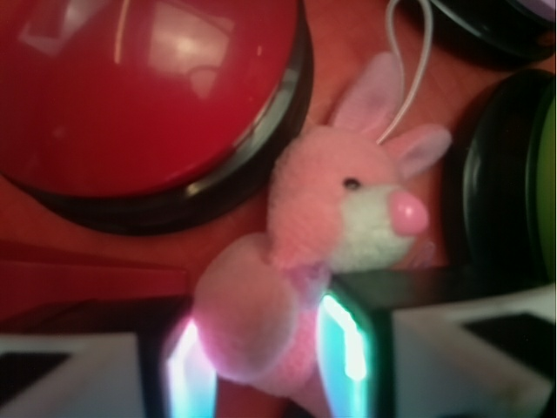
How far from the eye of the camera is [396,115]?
79 millimetres

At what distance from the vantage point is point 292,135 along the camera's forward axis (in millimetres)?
68

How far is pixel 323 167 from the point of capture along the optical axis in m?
0.065

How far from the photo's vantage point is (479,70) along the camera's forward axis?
84 mm

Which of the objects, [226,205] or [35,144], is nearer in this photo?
[35,144]

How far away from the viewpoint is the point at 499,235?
0.066 metres

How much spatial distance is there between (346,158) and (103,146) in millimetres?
50

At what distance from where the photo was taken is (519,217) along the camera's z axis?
0.061m

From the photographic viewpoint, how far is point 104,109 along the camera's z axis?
45 mm

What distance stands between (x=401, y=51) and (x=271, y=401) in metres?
0.108

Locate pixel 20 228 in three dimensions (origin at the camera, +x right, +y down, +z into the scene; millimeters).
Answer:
(-66, 4, 73)

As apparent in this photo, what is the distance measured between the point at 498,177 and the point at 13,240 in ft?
0.415

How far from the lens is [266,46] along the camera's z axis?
47 millimetres

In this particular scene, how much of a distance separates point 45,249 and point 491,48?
0.137m

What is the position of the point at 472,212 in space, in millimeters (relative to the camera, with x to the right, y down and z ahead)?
(54, 0, 72)

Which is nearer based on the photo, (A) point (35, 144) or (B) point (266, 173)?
(A) point (35, 144)

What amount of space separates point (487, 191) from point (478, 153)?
0.034ft

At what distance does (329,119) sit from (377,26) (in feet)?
0.108

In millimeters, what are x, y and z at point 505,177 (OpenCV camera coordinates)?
(57, -9, 64)

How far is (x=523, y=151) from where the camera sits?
0.060m

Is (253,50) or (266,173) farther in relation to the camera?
(266,173)
